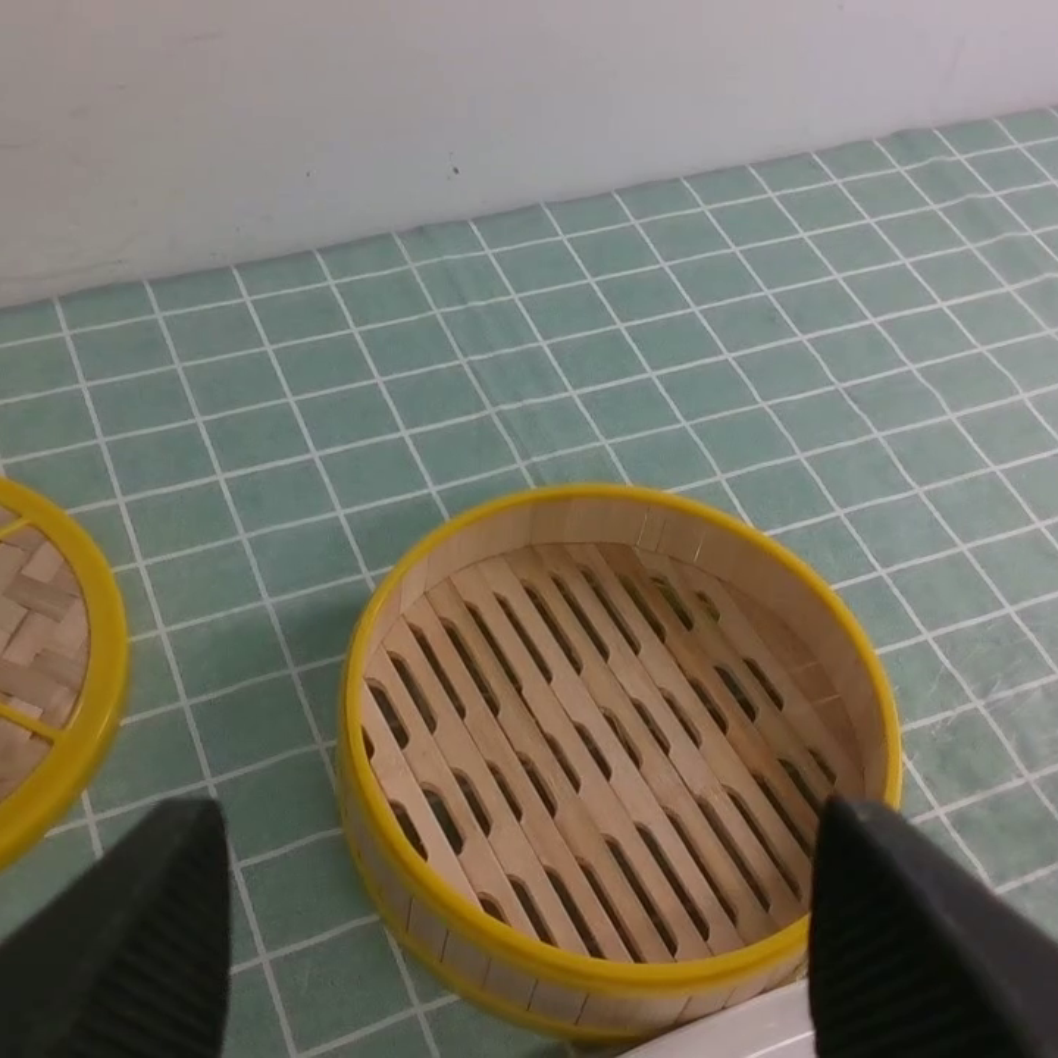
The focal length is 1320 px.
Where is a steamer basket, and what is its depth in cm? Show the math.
Location: (616, 507)
Edge pixels: (470, 1002), (735, 518)
Span in pixels = √((735 − 470)² + (1002 − 518)²) = 552 px
True span ≈ 23.0 cm
Depth = focal length × true span / span in pixels = 1320 × 23.0 / 552 = 55.0 cm
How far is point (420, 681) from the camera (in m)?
0.559
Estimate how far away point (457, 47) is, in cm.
70.1
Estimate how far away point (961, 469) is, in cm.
72.2
